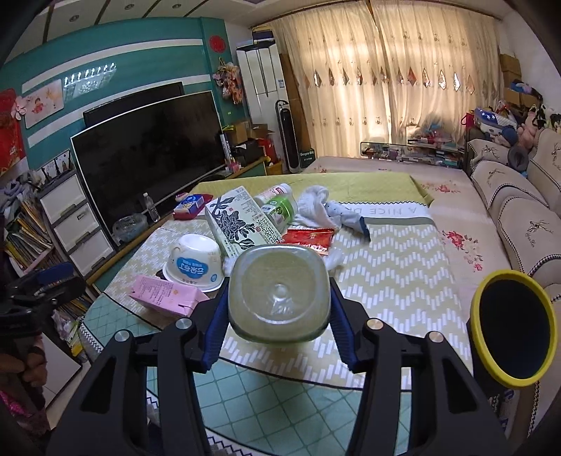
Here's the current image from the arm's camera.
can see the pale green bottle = Yes.
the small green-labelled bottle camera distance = 38 centimeters.
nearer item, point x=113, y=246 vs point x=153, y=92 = Point x=113, y=246.
